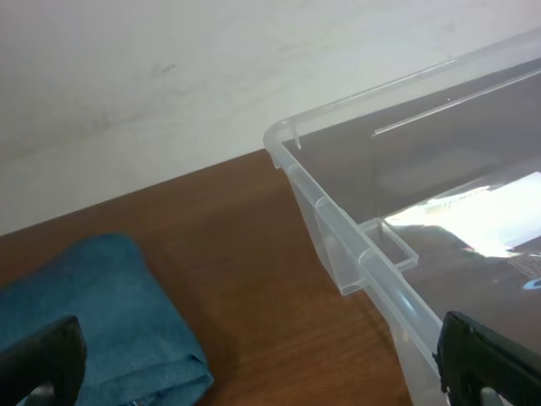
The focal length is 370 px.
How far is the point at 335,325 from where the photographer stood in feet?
0.953

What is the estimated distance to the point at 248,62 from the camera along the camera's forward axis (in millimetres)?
560

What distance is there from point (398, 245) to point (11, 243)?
592 millimetres

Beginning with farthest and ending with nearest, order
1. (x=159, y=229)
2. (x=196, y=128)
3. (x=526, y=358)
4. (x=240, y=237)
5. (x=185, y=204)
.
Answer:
1. (x=196, y=128)
2. (x=185, y=204)
3. (x=159, y=229)
4. (x=240, y=237)
5. (x=526, y=358)

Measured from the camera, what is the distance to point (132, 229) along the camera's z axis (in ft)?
1.686

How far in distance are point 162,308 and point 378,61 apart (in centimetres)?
50.5

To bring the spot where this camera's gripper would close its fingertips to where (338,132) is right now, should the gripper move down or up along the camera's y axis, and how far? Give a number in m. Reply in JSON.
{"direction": "up", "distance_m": 0.095}

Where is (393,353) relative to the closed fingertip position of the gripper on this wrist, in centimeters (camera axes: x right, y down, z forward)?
(8.9, 7.2, 16.3)

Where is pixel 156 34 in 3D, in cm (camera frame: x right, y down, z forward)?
(-16.4, -24.2, 52.0)

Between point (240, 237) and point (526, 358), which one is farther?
point (240, 237)

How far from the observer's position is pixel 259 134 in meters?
0.618

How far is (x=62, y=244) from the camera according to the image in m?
0.533

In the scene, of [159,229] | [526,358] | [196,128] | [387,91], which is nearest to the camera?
[526,358]

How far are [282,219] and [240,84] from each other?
0.838 ft

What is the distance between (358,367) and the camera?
25.6 cm

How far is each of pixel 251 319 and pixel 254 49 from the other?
0.408 m

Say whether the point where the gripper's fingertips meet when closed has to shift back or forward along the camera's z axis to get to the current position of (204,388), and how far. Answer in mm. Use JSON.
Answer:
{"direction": "forward", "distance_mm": 157}

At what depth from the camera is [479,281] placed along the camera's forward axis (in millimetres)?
288

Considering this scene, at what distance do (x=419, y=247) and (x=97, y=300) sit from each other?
290 millimetres

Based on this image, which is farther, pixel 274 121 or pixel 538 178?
pixel 274 121

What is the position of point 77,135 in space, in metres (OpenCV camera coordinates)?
(-0.303, -0.105, 0.566)

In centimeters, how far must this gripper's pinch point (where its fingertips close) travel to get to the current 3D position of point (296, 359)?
19.9

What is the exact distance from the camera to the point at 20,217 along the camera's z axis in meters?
0.611

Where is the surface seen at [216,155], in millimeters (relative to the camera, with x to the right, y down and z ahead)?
(-91, -81, 621)

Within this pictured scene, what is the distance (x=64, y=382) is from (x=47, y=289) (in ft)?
0.993

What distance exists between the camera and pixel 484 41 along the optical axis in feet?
2.004

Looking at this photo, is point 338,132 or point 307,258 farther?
point 307,258
